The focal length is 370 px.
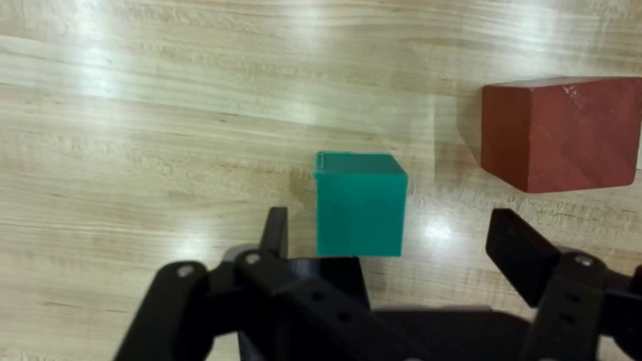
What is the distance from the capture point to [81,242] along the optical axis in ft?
0.786

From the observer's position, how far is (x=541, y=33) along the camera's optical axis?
0.663ft

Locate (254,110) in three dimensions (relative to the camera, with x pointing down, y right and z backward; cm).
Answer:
(-4.2, -4.0, -21.5)

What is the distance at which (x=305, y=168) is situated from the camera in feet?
0.735

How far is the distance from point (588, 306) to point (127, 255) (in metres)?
0.246

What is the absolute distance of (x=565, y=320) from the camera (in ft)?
0.269

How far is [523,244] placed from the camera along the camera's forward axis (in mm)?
132

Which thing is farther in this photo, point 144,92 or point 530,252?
point 144,92

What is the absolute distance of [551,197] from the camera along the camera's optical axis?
22.7 cm

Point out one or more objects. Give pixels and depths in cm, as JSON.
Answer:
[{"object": "green block", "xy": [359, 215], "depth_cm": 18.2}, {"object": "orange block", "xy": [577, 135], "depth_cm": 16.4}]

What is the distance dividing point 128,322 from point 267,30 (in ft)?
0.706

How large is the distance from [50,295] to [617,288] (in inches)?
12.19

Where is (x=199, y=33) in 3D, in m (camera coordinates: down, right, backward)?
(-0.082, -0.068, -0.204)

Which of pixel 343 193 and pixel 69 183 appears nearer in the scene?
pixel 343 193

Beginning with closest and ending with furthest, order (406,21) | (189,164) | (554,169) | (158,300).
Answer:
1. (158,300)
2. (554,169)
3. (406,21)
4. (189,164)

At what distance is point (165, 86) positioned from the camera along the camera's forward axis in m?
0.212

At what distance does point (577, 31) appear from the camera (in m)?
0.202

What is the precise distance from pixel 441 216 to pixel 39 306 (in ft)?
0.907
